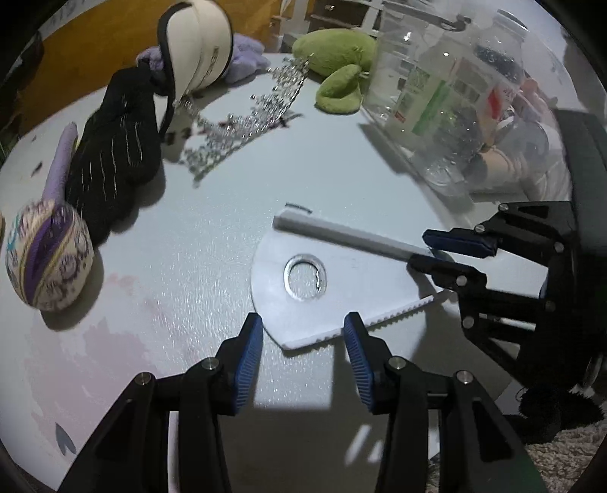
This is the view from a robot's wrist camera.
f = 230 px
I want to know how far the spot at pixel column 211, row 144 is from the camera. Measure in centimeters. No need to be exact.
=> Around 19 cm.
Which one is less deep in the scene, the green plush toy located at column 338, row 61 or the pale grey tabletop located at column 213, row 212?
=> The pale grey tabletop.
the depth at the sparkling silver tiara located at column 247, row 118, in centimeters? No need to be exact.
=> I'd say 22 cm.
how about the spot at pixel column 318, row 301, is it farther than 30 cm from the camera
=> No.
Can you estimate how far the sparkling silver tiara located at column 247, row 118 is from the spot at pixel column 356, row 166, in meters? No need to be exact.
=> Around 0.13 m.
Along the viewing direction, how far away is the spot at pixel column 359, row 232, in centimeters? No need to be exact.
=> The camera is 16 cm from the spot at pixel column 359, row 232.
